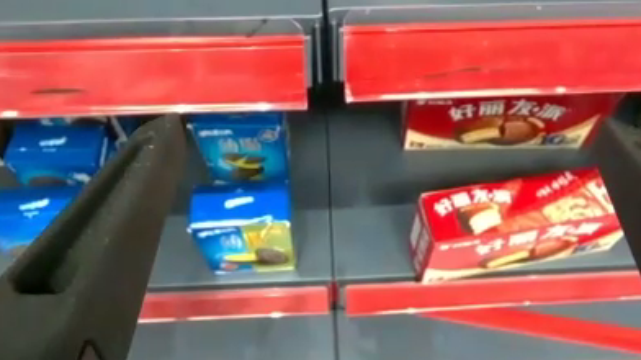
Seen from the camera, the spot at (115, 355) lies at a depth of 9.2 centimeters.
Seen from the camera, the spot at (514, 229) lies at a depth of 55.0 centimeters.
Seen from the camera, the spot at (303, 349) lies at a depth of 87.5 centimeters.
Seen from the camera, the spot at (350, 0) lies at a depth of 30.6 centimeters.
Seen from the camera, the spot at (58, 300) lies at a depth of 7.8 centimeters.
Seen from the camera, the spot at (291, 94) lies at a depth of 30.5 centimeters.
